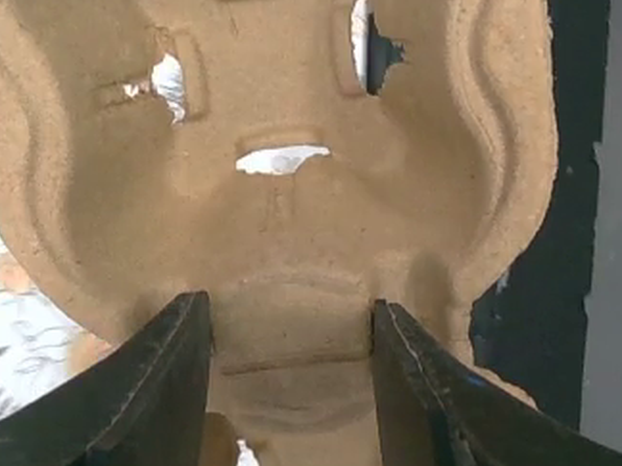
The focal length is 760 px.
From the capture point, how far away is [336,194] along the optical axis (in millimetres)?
167

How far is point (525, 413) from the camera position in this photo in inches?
3.56

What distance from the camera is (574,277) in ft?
1.309

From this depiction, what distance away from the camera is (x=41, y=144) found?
0.452ft

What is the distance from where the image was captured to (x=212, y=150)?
17.7cm

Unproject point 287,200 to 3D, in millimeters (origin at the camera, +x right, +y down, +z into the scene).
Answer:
(-5, -7, 168)

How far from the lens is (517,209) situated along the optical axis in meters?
0.140

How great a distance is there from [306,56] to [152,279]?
0.199ft

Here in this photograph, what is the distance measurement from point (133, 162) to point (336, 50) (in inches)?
2.03

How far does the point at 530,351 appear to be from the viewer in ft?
1.302

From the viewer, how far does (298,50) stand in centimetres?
17.0

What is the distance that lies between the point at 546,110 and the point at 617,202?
29.3cm

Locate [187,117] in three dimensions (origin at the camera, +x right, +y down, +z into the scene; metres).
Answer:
(-0.029, -0.027, 0.175)

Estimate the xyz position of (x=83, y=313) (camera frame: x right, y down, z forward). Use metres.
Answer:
(-0.045, 0.016, 0.148)

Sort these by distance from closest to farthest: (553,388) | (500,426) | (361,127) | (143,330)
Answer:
1. (500,426)
2. (143,330)
3. (361,127)
4. (553,388)

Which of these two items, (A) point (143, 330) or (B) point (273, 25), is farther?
(B) point (273, 25)

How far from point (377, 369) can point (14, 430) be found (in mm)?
72

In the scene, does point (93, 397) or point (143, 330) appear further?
point (143, 330)

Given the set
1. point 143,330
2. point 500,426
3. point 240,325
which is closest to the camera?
point 500,426

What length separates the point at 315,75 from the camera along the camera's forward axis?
0.564ft

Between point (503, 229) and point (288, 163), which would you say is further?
point (288, 163)

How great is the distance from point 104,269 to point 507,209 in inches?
3.15

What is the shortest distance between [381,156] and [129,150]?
55 millimetres
